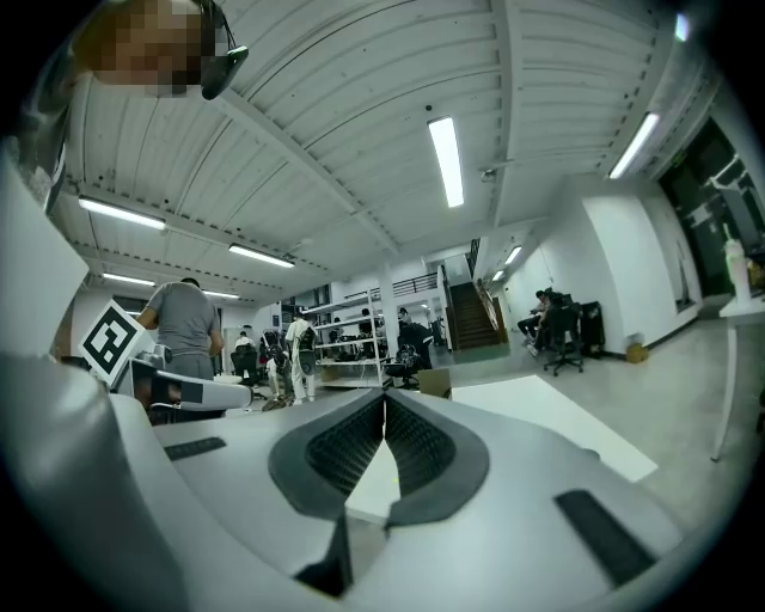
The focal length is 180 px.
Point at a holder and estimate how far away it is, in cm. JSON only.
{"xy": [432, 383], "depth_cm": 42.6}
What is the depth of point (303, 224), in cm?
255.2
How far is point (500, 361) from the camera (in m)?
3.126
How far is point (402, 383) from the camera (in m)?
3.142
